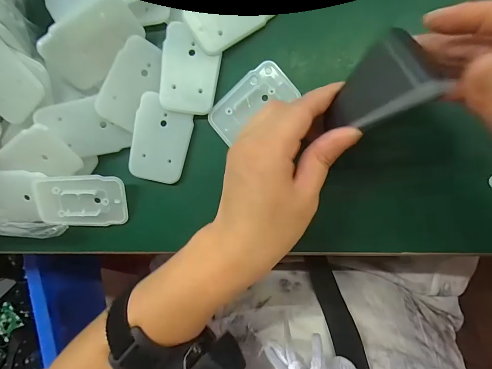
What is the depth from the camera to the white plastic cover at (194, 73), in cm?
23.0
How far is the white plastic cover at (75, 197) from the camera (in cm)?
23.6
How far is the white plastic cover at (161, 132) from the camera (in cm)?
23.6
